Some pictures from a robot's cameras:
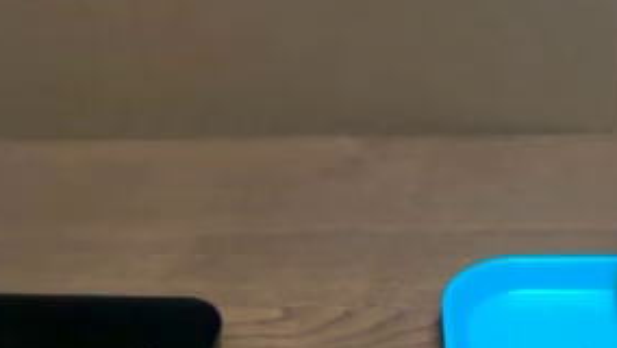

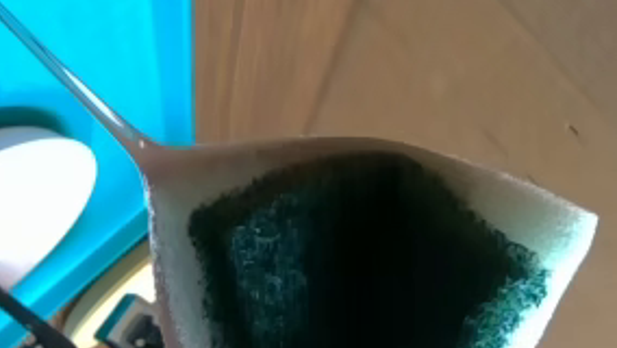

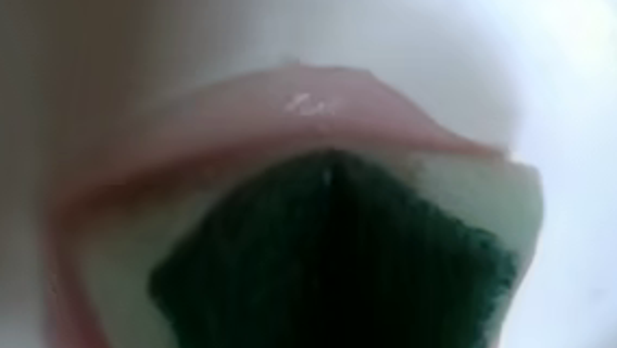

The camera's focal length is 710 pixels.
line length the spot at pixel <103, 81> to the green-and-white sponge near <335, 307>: 37 mm.
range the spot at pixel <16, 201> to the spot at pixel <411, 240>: 47 mm.
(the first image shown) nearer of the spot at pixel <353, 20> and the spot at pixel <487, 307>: The spot at pixel <487, 307>.
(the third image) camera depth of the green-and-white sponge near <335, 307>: 85 mm.
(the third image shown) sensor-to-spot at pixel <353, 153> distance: 88 mm.
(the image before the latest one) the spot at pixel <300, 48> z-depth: 647 mm.
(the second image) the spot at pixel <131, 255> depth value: 705 mm.
